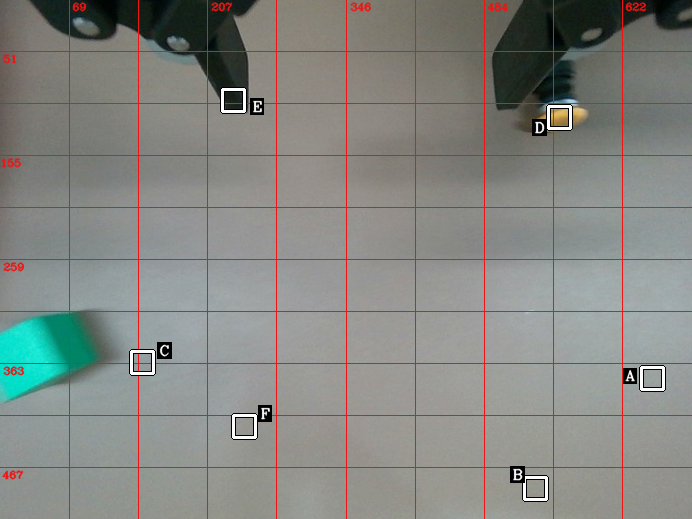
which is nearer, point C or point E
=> point E
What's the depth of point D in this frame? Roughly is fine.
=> 344 millimetres
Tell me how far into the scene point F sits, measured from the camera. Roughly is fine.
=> 354 millimetres
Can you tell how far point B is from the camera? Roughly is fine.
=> 347 millimetres
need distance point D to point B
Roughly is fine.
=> 310 millimetres
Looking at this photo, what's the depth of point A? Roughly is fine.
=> 352 millimetres
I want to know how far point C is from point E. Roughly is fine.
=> 298 millimetres
